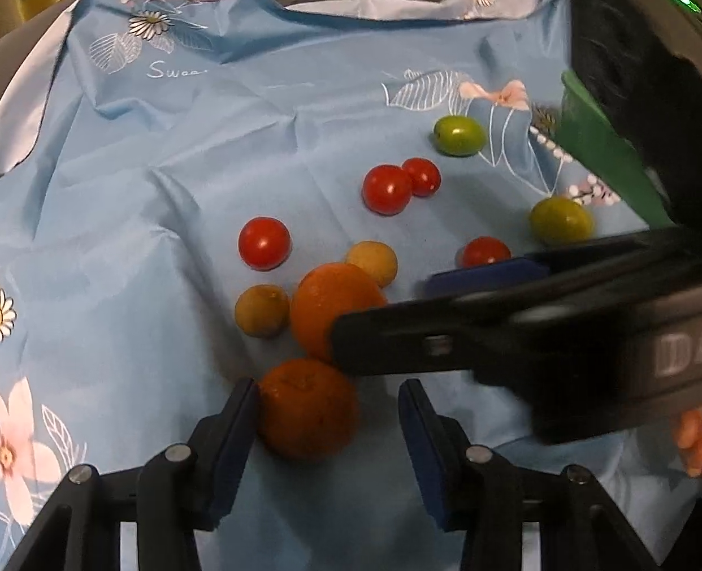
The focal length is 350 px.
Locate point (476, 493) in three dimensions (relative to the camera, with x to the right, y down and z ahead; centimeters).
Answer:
(2.9, 4.6, 6.4)

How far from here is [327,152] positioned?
9.65 inches

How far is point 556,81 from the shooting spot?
0.42 m

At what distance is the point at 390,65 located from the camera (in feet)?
1.18

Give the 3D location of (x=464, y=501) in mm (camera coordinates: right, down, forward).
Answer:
(26, 47, 62)

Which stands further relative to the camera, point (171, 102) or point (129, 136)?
point (171, 102)

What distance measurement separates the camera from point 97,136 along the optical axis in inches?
10.73

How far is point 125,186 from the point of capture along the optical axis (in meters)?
0.18

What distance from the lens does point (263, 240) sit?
0.576ft

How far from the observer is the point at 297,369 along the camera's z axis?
0.411ft

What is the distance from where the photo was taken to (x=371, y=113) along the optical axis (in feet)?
0.84

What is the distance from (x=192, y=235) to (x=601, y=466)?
253 mm

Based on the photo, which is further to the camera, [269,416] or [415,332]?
[269,416]

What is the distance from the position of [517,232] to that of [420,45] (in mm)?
379

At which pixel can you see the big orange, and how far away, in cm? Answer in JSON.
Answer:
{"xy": [328, 306], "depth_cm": 13.3}

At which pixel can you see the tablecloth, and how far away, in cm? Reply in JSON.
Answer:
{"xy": [176, 168], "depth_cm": 20.7}

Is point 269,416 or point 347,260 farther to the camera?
point 347,260

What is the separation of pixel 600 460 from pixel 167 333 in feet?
0.68

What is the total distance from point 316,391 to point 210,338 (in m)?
0.05
